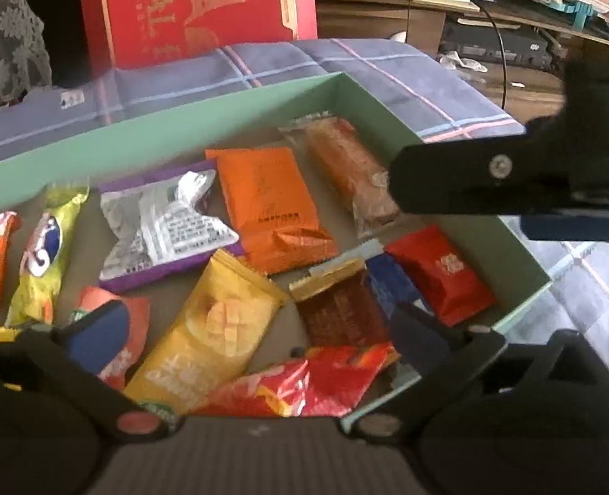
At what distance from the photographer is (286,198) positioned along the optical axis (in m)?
0.275

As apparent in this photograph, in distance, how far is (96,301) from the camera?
222mm

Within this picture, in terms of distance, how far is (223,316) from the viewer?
0.222 metres

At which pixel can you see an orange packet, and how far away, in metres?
(273, 204), 0.271 metres

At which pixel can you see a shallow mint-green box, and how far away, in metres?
(166, 117), 0.281 metres

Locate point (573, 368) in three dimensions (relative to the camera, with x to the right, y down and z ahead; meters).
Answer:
(0.063, 0.030, 0.078)

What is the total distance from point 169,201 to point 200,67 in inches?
10.36

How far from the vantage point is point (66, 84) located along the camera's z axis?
2.361ft

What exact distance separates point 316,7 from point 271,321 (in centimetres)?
59.0

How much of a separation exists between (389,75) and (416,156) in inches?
15.84

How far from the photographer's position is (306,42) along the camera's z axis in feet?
1.619

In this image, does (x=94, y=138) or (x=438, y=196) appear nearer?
(x=438, y=196)

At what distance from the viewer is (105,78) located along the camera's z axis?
0.396 m

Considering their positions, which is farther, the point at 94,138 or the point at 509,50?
the point at 509,50

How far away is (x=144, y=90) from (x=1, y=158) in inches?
6.64

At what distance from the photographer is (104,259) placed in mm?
255

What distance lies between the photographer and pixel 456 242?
27.6cm

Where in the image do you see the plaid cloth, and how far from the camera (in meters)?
(364, 66), 0.460 meters

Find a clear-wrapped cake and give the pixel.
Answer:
(350, 174)

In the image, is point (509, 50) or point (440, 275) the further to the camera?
point (509, 50)

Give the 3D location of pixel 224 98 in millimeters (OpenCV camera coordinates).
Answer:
(-60, -113, 294)
